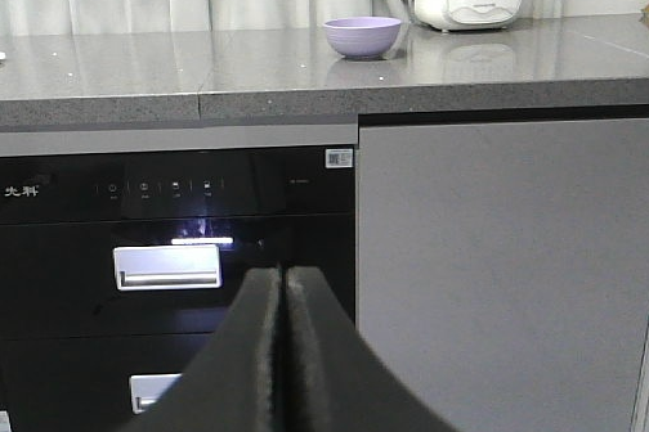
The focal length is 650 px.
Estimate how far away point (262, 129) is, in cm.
93.8
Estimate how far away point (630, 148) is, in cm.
93.8
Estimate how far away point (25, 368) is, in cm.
108.7
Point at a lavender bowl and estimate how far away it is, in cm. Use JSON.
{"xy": [358, 37], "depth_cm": 105.6}
